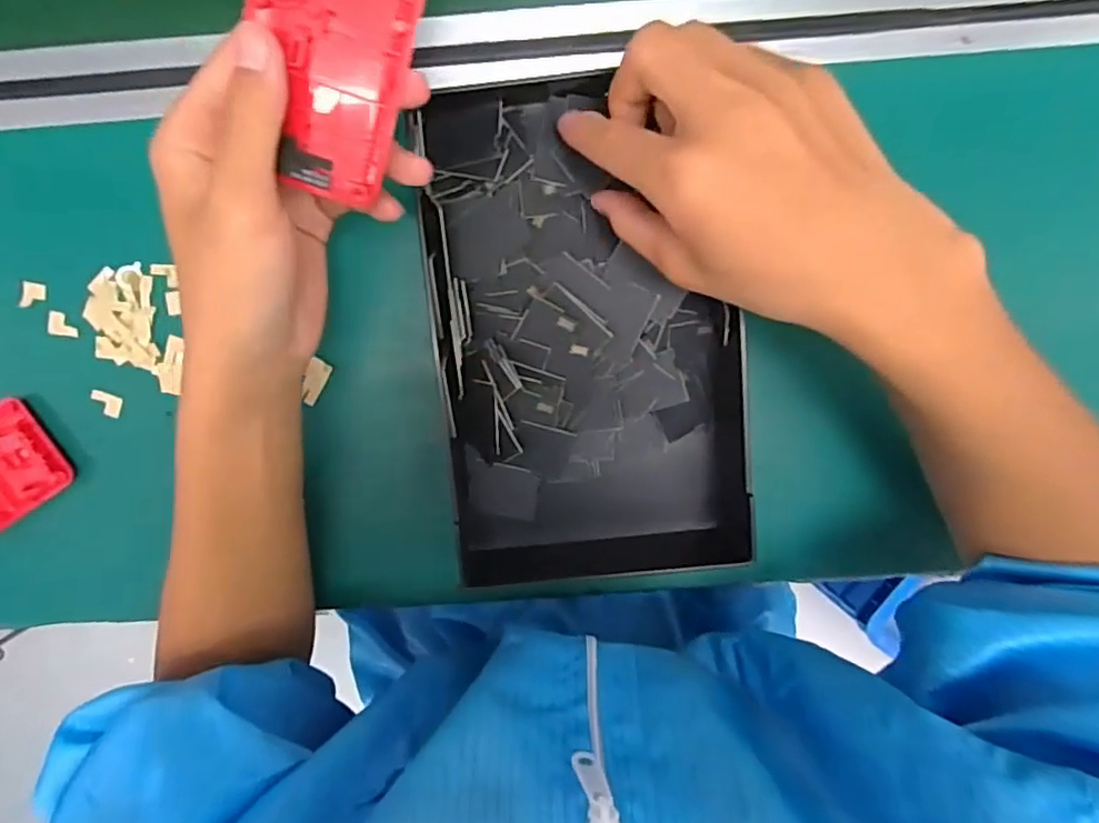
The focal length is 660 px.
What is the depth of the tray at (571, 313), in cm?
36.5
